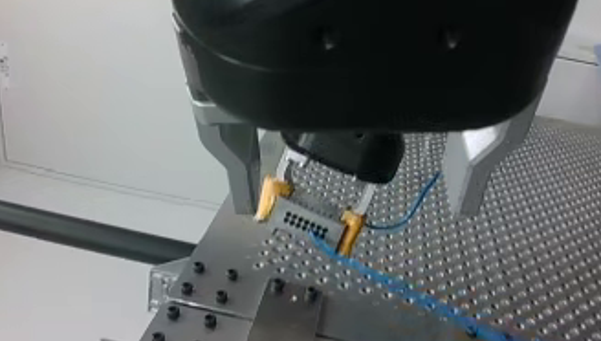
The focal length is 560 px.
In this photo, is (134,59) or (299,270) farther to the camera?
(134,59)

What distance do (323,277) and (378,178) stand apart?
0.217m

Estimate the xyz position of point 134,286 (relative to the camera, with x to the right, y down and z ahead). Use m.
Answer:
(-0.445, 0.312, 1.508)

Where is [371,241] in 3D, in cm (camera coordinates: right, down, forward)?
(7.4, 7.4, 57.8)

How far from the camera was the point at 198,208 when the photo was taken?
184.8 centimetres

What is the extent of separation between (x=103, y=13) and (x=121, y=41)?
8.7 cm

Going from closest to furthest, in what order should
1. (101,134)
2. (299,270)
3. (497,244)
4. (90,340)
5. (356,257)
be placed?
(299,270) → (356,257) → (497,244) → (90,340) → (101,134)

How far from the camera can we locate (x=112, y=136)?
5.862 feet

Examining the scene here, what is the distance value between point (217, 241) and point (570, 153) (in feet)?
2.121

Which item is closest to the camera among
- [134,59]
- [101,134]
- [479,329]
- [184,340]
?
[184,340]

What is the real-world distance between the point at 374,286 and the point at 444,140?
41.9 centimetres

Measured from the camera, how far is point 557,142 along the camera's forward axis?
0.944m

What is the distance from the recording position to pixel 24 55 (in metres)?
1.711

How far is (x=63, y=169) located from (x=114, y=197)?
19.8 cm

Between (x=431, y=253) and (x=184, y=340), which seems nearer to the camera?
(x=184, y=340)

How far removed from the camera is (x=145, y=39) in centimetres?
161.8

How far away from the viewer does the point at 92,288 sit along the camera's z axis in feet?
4.855

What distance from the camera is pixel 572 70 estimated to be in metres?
1.437

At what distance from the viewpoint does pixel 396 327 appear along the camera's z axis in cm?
46.6

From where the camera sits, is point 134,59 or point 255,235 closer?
point 255,235

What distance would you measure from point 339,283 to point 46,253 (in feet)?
4.282

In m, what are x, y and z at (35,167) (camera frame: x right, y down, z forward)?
(-0.885, -0.009, 1.892)

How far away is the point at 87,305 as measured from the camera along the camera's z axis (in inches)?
56.01
